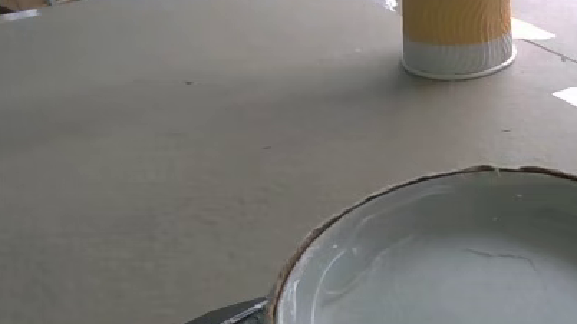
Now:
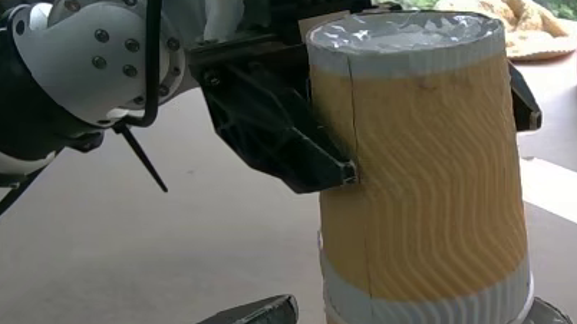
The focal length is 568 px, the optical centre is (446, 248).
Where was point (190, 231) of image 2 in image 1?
[156, 171]
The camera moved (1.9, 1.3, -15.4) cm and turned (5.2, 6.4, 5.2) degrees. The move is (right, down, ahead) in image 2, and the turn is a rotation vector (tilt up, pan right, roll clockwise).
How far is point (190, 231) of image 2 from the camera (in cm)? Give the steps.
In image 1: (156, 171)
Lens distortion: small
With the camera's turn undone = (156, 171) rotated by (-5.2, -6.4, -5.2) degrees = (69, 251)
Parallax in x = 69 − 190 = -121 px
Pixels from centre = 69 − 446 = -377 px
Depth = (focal length × move right − pixels from centre × move ahead) ÷ parallax = (568 × 1.9 − (-377) × (-15.4)) ÷ (-121) = (1079.2 − 5805.8) ÷ (-121) = -4726.6 ÷ (-121) = 39.1 cm
